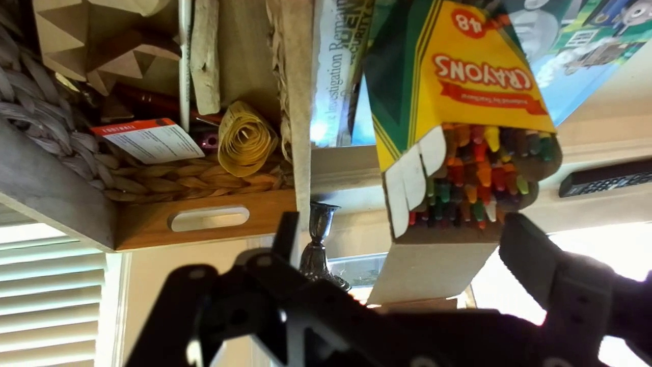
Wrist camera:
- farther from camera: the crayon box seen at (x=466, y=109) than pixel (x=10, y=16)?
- no
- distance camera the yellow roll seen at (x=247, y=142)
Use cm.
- Its depth is about 35.3 cm.
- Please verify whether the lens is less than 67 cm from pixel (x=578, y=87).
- yes
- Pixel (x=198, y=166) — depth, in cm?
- It's about 38.4 cm away.
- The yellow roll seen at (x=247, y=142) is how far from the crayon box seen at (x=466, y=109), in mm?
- 224 mm or so.
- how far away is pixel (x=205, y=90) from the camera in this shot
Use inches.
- About 11.8 in from the camera.
